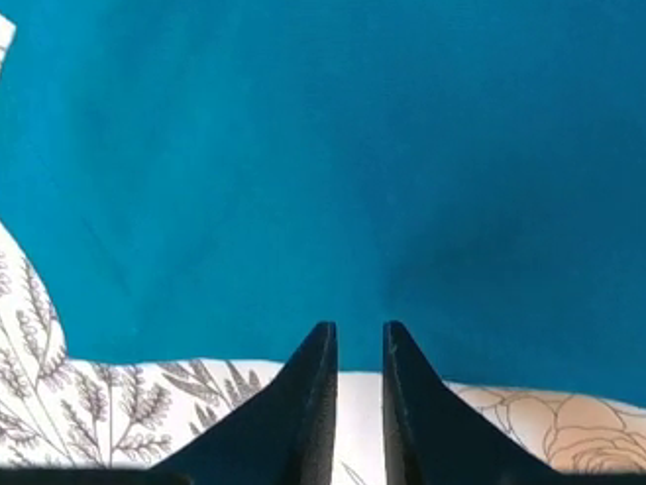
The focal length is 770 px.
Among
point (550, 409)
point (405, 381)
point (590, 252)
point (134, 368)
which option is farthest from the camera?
point (134, 368)

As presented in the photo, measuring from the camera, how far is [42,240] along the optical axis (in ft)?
0.658

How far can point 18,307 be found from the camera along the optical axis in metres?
0.224

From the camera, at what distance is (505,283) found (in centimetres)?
14.9

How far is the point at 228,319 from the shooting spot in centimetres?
18.8

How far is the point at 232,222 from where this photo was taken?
0.174 m

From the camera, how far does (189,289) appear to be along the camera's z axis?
18.9 centimetres

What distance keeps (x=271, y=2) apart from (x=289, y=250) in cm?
5.4

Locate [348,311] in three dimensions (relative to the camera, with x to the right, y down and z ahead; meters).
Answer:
(0.006, 0.015, 0.172)

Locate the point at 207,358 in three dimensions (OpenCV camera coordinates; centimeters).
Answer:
(-3.0, 3.0, 20.0)

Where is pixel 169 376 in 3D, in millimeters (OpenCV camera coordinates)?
(-41, 36, 209)

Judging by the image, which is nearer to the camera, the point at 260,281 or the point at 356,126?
the point at 356,126

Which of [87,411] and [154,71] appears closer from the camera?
[154,71]

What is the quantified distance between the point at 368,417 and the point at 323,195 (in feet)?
0.192

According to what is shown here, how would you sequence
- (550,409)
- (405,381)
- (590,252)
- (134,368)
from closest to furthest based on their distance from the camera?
1. (405,381)
2. (590,252)
3. (550,409)
4. (134,368)

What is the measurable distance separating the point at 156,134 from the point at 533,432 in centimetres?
10.5

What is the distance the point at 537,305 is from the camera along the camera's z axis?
0.485 ft

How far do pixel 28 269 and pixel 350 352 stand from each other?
9.6cm

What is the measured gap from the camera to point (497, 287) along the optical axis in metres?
0.151

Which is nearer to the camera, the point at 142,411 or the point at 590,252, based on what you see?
the point at 590,252

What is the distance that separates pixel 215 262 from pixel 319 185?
1.45 inches

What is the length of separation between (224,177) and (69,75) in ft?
0.131

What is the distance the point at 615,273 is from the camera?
0.137 m
